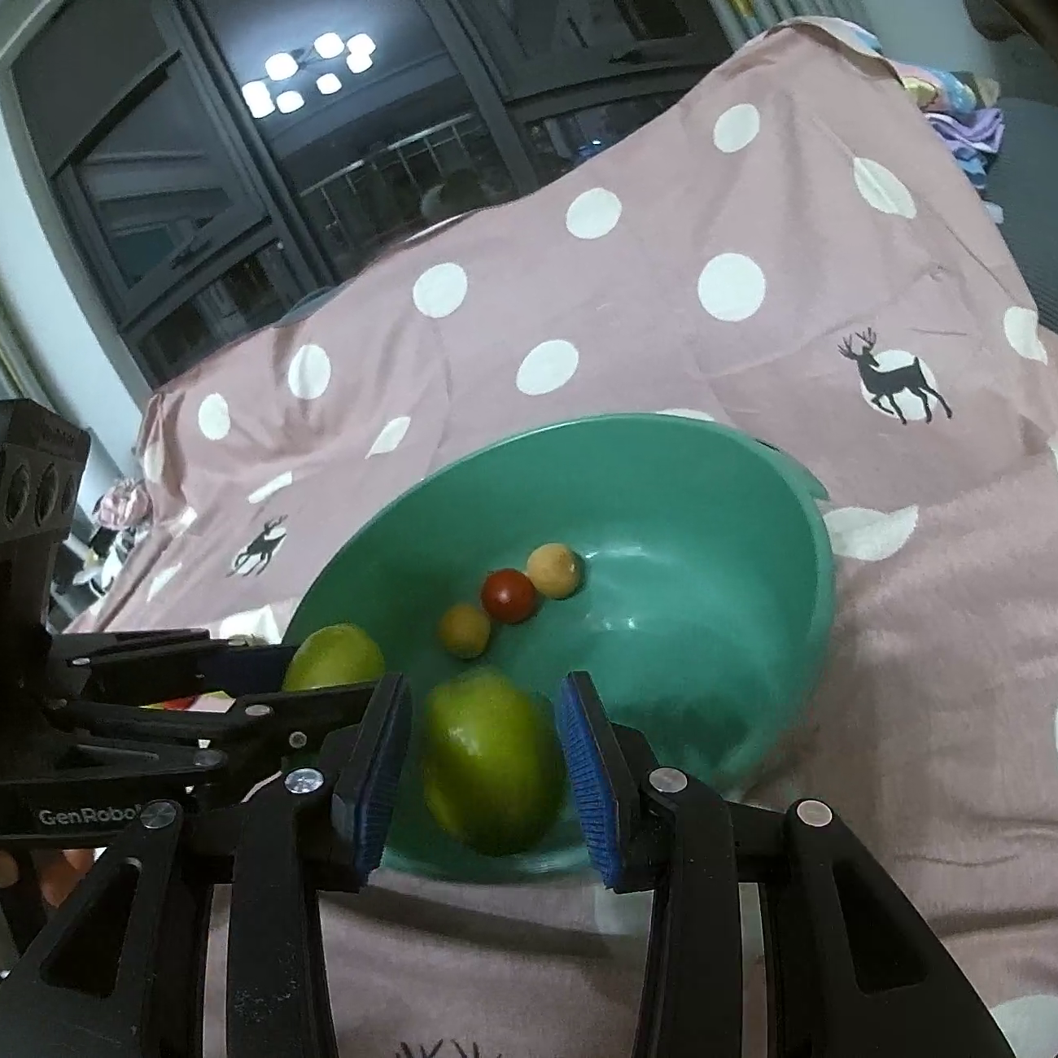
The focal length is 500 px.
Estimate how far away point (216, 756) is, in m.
0.094
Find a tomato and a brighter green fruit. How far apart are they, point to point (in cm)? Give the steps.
Tomato: at (509, 596), depth ≈ 25.3 cm
Brighter green fruit: at (337, 655), depth ≈ 15.6 cm
Gap in the image plane ≈ 6.2 cm
Depth gap = 25.3 - 15.6 = 9.7 cm
Distance = sqrt(gap in the image plane^2 + depth gap^2) = sqrt(6.2^2 + 9.7^2) = 11.5 cm
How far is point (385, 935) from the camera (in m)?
0.125
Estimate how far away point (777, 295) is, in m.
0.345
